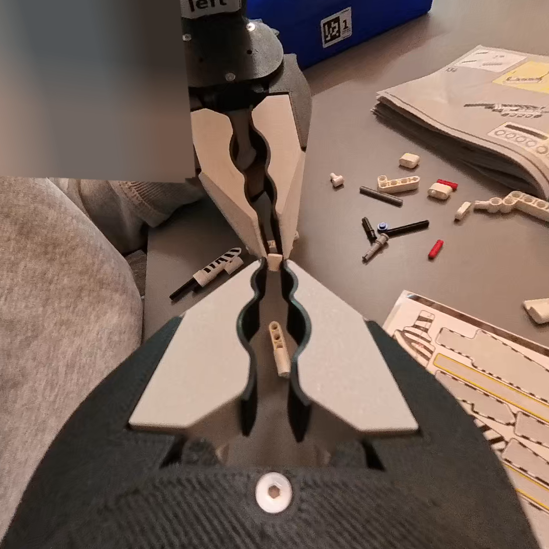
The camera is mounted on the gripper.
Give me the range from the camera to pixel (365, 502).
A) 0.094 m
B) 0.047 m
B
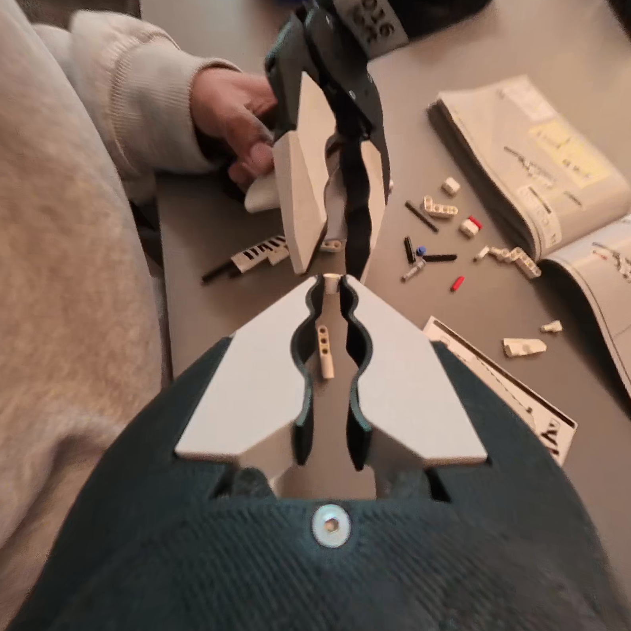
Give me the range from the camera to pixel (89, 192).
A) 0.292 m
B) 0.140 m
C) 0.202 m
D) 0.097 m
C
